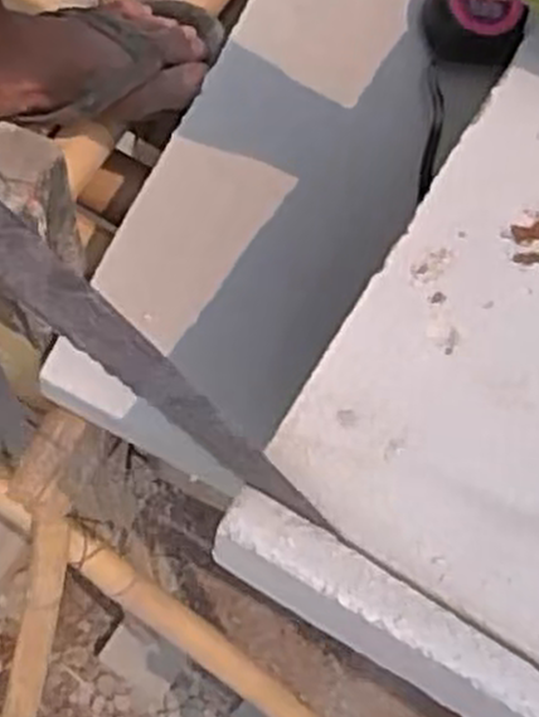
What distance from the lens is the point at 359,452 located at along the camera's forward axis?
1.309 ft

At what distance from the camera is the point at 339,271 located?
0.693 meters

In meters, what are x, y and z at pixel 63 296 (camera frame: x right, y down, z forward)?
(-0.066, -0.020, 0.308)

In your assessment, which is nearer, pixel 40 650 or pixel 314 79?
pixel 314 79

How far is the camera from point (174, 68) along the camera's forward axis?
2.437 feet

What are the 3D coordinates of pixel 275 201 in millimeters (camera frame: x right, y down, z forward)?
(3, -113, 703)

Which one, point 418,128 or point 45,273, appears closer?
point 45,273

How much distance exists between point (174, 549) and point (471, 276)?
8.336 ft

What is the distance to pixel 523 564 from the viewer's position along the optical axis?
389mm

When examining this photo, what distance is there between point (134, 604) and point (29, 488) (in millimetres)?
693

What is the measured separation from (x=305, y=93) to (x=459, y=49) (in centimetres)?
12.1

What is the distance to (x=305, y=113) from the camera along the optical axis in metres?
0.718

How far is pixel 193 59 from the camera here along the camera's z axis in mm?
750

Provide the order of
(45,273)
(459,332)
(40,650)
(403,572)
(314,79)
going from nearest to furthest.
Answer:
(45,273), (403,572), (459,332), (314,79), (40,650)

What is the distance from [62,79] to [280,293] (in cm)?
22.2

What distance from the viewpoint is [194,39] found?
29.69 inches

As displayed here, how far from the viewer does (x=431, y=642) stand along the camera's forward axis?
1.225 feet

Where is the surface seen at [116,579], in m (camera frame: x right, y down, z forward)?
(-0.213, 0.307, 1.329)

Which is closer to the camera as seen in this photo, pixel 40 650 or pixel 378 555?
pixel 378 555

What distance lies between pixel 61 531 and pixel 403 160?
2.405ft

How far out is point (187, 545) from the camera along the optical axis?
2852mm

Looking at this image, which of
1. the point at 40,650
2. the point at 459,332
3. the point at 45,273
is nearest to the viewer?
the point at 45,273

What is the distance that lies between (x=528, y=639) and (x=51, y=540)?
939mm
